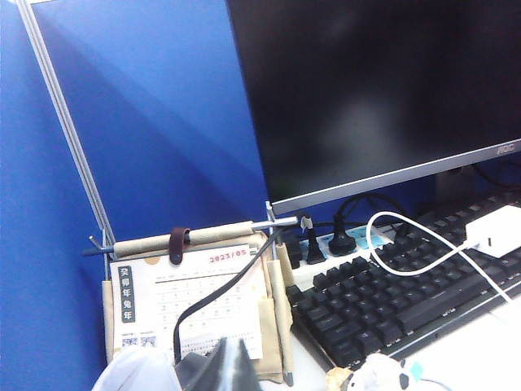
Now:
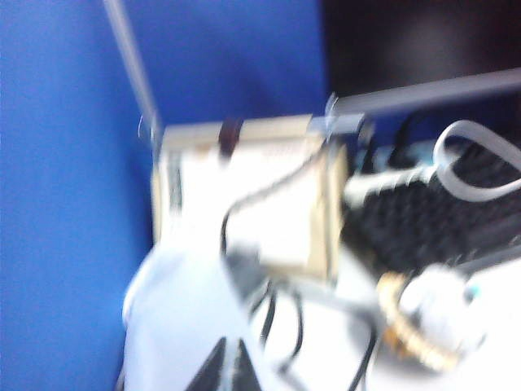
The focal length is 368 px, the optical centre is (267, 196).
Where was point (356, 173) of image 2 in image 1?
[301, 265]
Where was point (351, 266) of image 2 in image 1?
[305, 360]
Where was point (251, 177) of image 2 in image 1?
[201, 282]
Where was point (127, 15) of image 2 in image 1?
[77, 138]
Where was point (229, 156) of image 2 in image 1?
[178, 264]
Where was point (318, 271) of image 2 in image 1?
[274, 371]
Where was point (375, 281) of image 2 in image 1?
[326, 374]
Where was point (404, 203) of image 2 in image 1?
[345, 291]
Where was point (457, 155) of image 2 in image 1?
[388, 238]
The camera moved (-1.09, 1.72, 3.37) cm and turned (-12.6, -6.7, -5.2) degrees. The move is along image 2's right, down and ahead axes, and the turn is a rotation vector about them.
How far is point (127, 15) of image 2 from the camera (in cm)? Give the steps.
In image 1: (77, 138)
Lens distortion: small
With the camera's turn undone = (77, 138) rotated by (12.6, 6.7, 5.2) degrees = (128, 40)
Parallax in y = 40 − 15 = 25 px
Pixels from centre = 40 − 196 = -156 px
Depth = (focal length × move down − pixels from centre × move ahead) ÷ parallax = (368 × 1.72 − (-156) × 3.37) ÷ 25 = (632.96 − (-525.72)) ÷ 25 = 1158.68 ÷ 25 = 46.3 cm
